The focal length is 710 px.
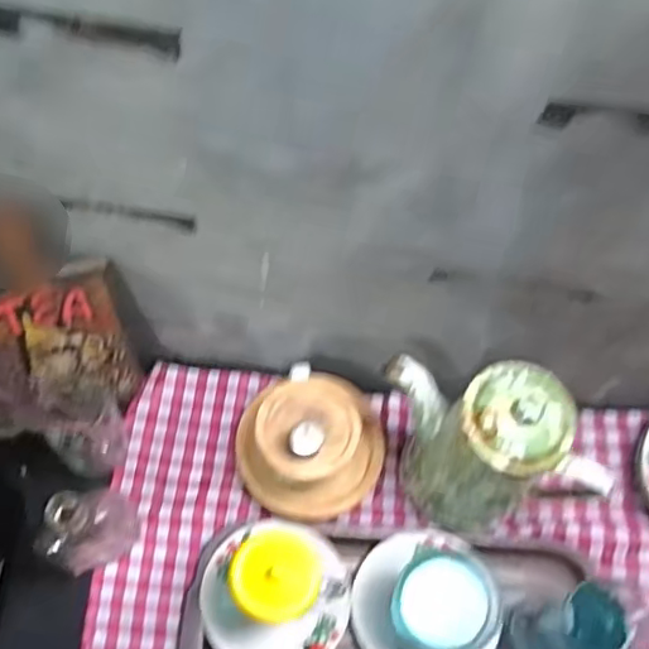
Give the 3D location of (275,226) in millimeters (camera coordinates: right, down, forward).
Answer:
(-42, -80, 596)

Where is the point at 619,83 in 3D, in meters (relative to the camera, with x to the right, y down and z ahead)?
(0.167, -0.136, 0.442)

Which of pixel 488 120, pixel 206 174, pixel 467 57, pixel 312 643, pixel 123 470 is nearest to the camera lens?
pixel 467 57

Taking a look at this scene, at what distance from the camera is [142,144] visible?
0.51 metres

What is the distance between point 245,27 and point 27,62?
148 mm

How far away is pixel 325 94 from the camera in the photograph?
0.46 meters

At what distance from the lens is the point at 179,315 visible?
72.1 centimetres

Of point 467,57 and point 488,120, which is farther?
point 488,120

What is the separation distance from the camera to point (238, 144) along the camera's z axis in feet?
1.68

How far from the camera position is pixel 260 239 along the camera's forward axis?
24.06 inches

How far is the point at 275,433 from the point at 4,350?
27.4cm

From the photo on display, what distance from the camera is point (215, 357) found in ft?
2.58

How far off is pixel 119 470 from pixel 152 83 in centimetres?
42.7

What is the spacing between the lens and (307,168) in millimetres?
530

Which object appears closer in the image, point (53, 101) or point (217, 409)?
point (53, 101)

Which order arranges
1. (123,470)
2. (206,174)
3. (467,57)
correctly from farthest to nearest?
(123,470), (206,174), (467,57)

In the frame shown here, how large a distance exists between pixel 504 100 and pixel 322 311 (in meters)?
0.30

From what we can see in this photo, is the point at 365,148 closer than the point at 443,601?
Yes

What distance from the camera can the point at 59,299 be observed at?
0.64 meters

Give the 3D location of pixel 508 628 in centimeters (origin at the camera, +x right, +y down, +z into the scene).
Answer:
(18.8, 31.2, 71.7)

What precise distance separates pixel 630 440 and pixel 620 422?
23mm

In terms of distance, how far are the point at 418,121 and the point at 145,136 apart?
18.8 centimetres

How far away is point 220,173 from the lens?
539 millimetres
